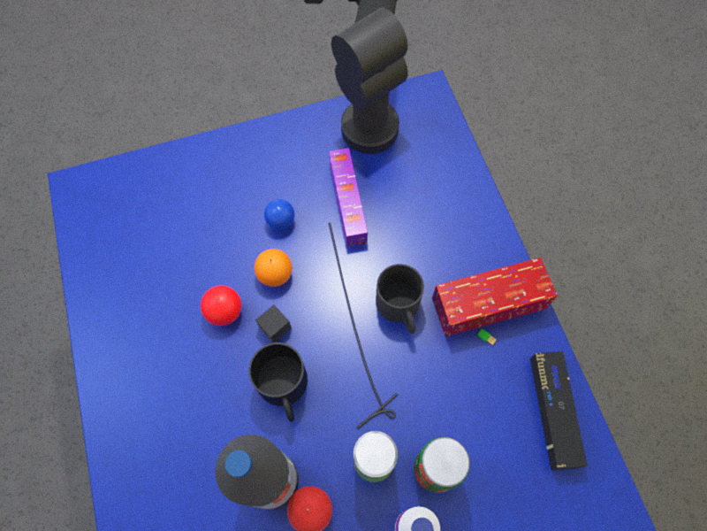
3D distance between the box near (558, 411) and the mug near (399, 293):
33.8 cm
farther from camera (the point at (571, 215) vs the box near (558, 411)):
the point at (571, 215)
the point at (457, 448) distance from viewpoint:
90.5 cm
